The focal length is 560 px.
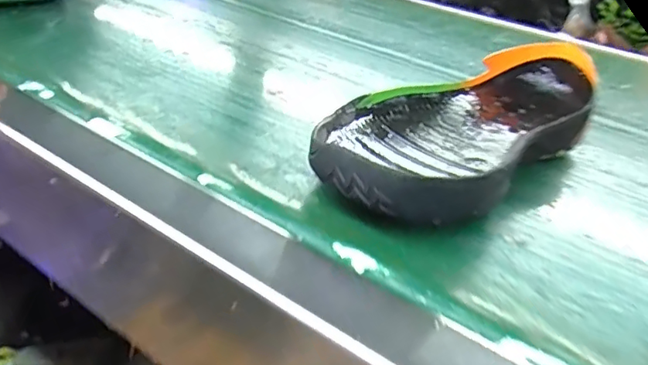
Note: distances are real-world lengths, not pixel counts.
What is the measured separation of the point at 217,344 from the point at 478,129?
553 mm

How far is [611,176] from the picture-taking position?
37.3cm

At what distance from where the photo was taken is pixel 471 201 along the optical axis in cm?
26.4

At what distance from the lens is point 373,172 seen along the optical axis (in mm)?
234

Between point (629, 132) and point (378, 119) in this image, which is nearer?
point (378, 119)

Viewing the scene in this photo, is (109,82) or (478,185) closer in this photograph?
(478,185)

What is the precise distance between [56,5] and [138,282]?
1.424ft

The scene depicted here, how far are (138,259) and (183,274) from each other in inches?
2.86

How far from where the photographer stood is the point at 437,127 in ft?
1.164

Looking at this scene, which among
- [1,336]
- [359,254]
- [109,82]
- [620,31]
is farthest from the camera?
[620,31]

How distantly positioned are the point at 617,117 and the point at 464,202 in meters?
0.310

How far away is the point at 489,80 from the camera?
0.423m

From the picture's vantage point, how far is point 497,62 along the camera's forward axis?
420 mm

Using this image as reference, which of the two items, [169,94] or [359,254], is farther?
[169,94]

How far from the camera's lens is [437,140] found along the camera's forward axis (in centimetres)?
34.0

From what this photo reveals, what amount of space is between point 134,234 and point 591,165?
2.164 ft

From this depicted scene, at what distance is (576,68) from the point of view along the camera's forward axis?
0.416m

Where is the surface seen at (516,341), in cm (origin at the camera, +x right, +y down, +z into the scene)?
(7.1, 5.9, 20.8)

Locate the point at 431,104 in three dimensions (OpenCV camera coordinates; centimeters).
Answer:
(7.2, -5.2, 37.6)

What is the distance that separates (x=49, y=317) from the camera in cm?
62.4

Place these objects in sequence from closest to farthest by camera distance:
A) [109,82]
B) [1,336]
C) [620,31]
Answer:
[1,336]
[109,82]
[620,31]

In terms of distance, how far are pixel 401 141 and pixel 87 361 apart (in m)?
0.412

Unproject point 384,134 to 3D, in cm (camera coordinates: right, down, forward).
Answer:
(3.6, -2.8, 33.5)
